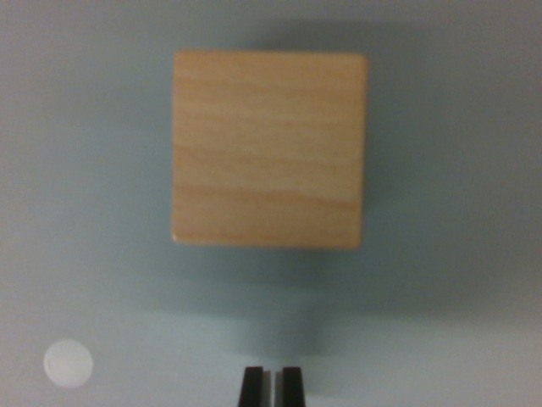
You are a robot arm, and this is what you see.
> The small pale wooden cube is how far from the camera? Round it.
0.12 m
> will need to grip the small pale wooden cube, how wide is it
Round it.
0.04 m
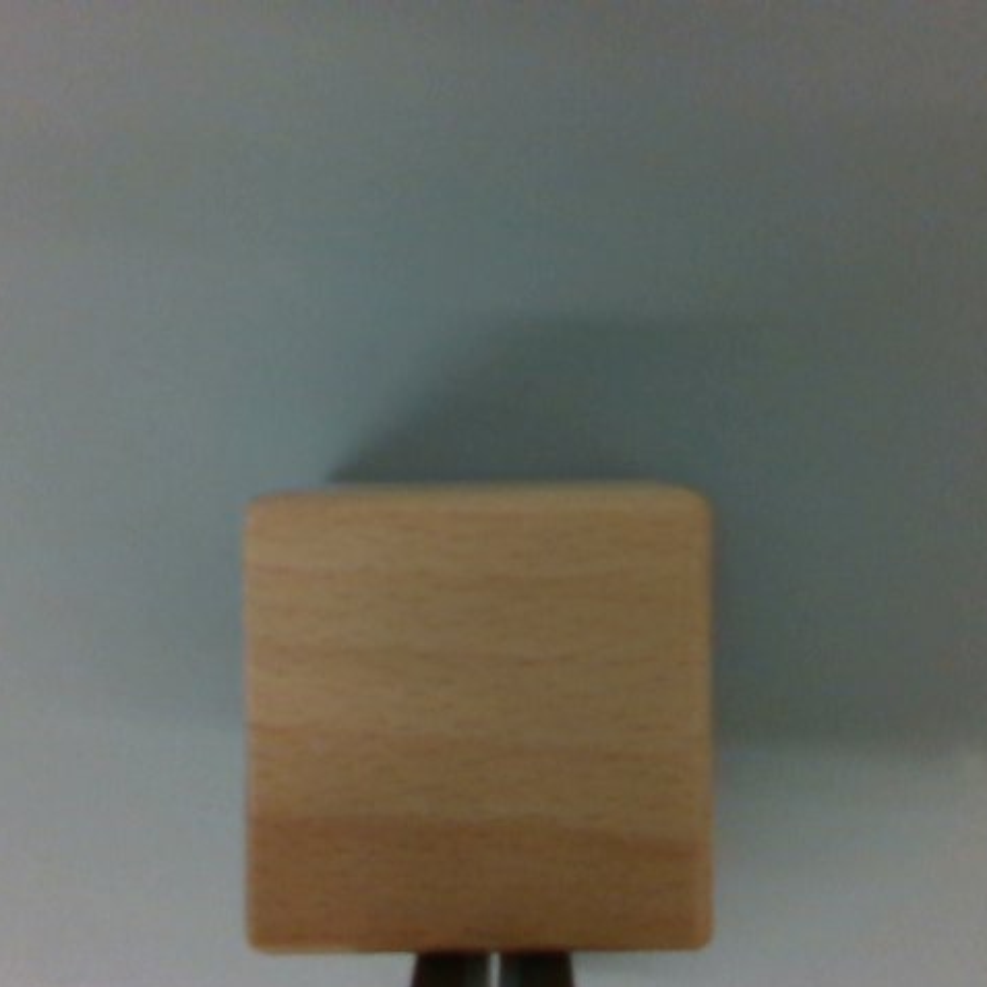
> The small pale wooden cube is how far from the camera? Round it.
0.12 m
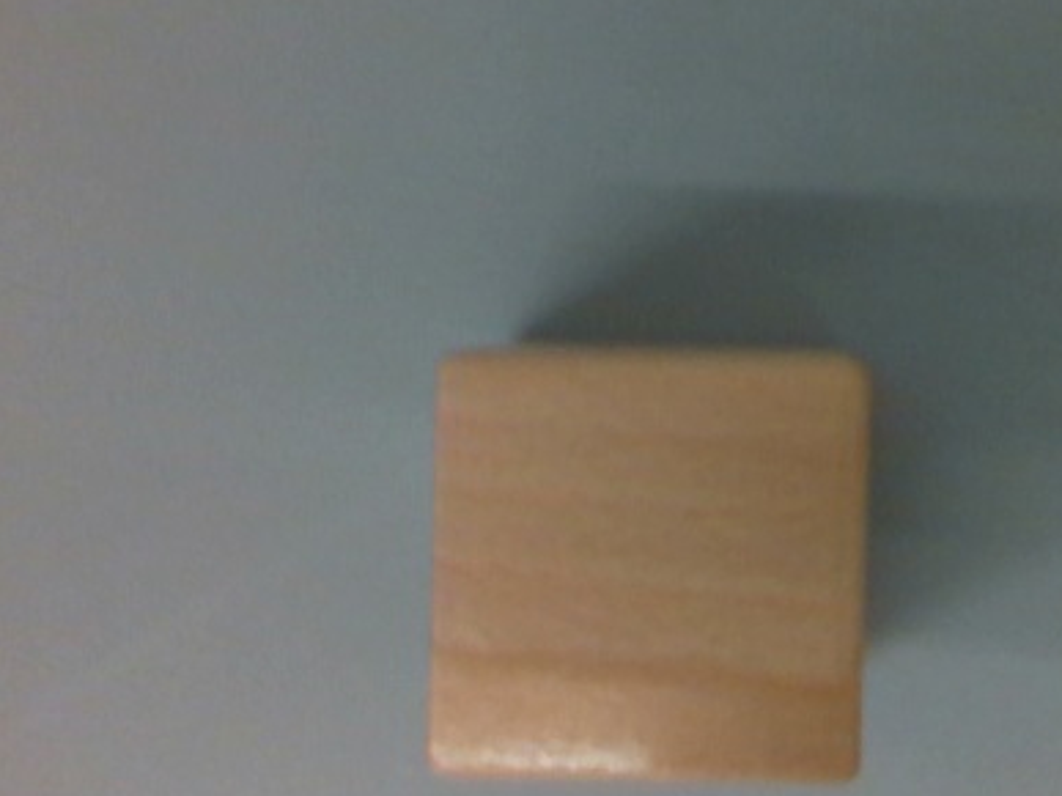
> The small pale wooden cube is how far from the camera? Round it.
0.17 m
